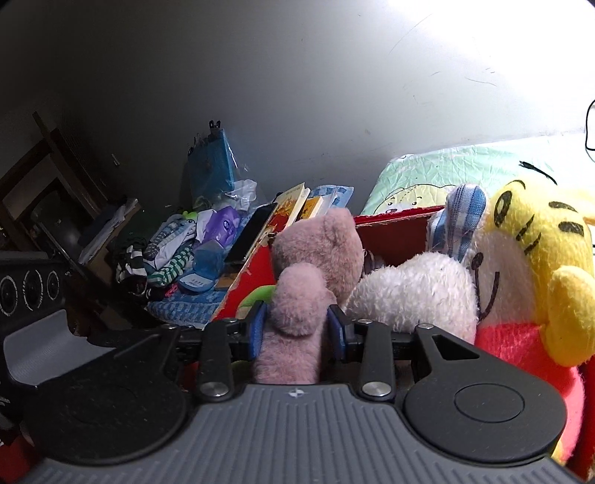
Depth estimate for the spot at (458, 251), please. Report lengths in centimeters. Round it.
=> Estimated at 14 cm.
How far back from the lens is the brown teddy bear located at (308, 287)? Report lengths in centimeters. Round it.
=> The depth is 12 cm.
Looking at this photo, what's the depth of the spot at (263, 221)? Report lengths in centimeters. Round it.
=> Roughly 59 cm.
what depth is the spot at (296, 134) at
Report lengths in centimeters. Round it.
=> It's about 68 cm away.
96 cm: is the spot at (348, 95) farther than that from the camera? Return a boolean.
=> False
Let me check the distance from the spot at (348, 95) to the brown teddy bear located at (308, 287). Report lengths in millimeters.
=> That's roughly 546 mm.
